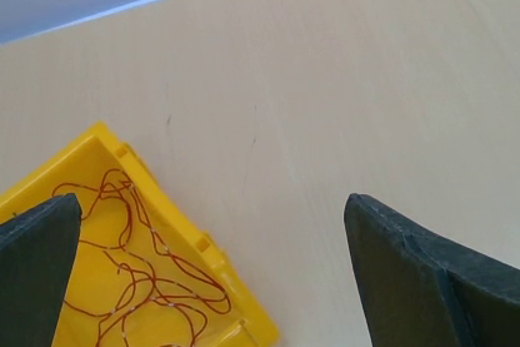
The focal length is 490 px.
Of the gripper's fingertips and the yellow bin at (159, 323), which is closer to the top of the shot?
The gripper's fingertips.
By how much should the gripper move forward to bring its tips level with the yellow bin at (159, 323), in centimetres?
4 cm.
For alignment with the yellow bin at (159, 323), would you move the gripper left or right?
Left.
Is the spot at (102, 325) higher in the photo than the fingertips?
No.
